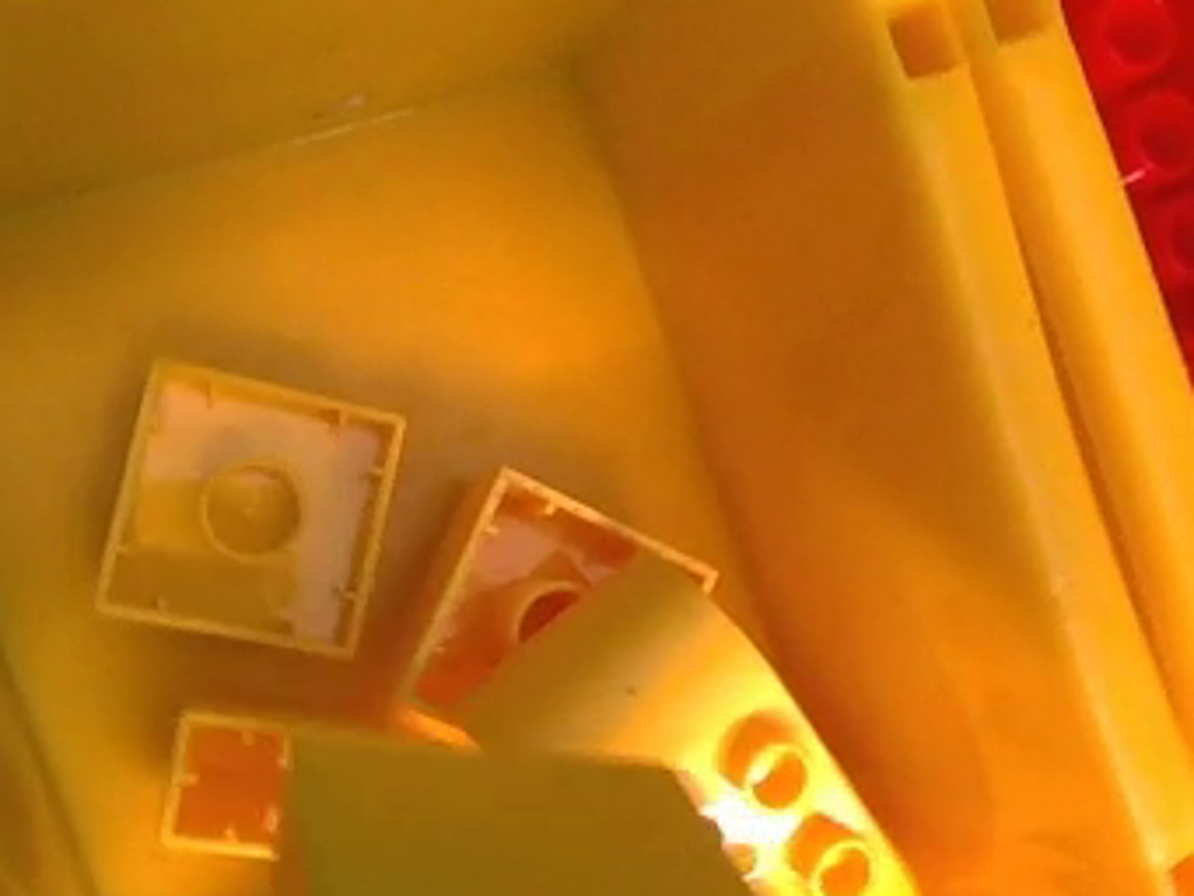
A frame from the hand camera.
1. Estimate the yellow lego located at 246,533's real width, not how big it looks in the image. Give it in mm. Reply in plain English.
Looks like 31 millimetres.
